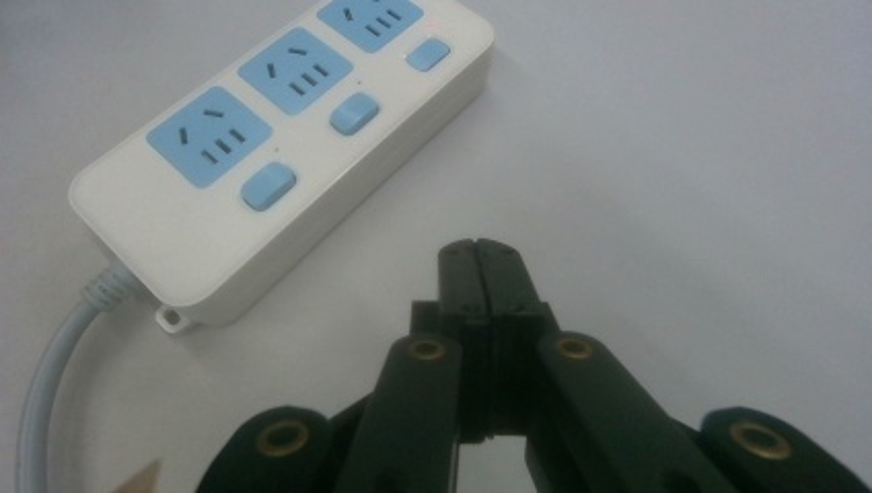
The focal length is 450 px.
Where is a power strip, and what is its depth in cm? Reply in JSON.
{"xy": [278, 132], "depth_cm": 16.4}
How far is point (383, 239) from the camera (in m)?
0.182
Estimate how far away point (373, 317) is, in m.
0.170
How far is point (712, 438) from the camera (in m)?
0.057
